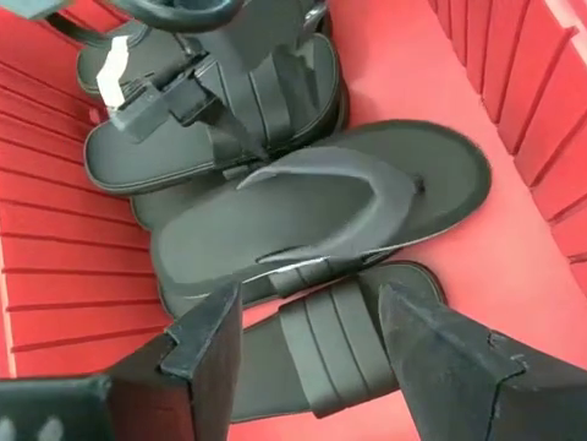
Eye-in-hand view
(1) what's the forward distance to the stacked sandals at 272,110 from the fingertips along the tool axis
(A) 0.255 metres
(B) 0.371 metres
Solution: A
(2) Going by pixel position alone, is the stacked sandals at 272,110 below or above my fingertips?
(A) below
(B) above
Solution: B
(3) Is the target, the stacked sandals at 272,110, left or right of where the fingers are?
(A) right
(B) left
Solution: B
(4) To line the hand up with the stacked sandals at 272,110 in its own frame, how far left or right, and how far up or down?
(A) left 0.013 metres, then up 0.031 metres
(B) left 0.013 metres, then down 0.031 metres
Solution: A
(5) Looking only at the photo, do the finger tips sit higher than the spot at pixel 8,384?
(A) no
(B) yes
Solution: B
